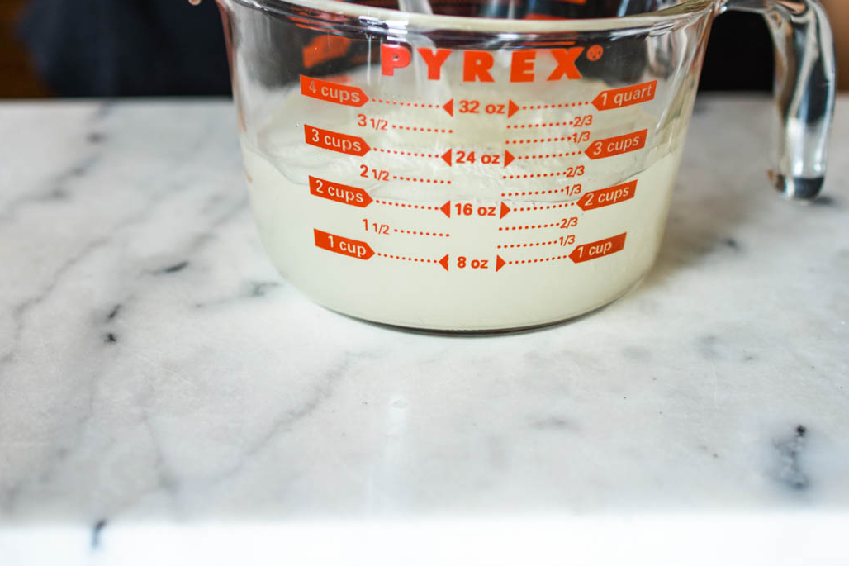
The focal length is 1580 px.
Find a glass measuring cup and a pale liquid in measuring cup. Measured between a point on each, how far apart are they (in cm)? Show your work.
Glass measuring cup: pixel (484, 102), depth ≈ 48.0 cm
Pale liquid in measuring cup: pixel (460, 203), depth ≈ 46.3 cm
Difference across the image ≈ 3.0 cm
Depth difference = 48.0 − 46.3 = 1.7 cm
Straight-line distance = √(difference across the image² + depth difference²) = √(3.0² + 1.7²) = 3.4 cm
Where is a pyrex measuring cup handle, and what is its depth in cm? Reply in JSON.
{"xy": [789, 59], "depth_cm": 52.2}
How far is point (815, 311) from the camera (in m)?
0.51
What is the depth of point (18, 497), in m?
0.43
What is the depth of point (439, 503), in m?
0.42
